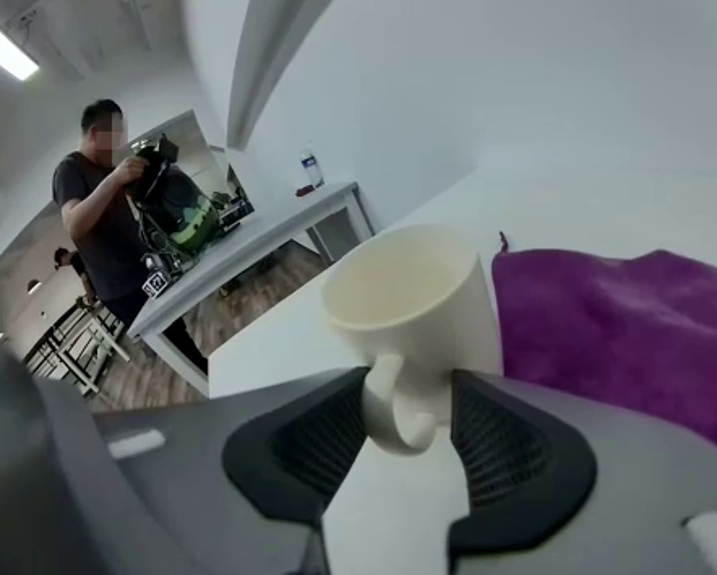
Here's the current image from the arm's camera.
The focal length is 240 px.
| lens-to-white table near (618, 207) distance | 165 millimetres. |
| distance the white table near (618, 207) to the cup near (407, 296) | 275 millimetres. |
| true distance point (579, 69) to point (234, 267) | 1001 millimetres. |
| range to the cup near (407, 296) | 128 millimetres. |
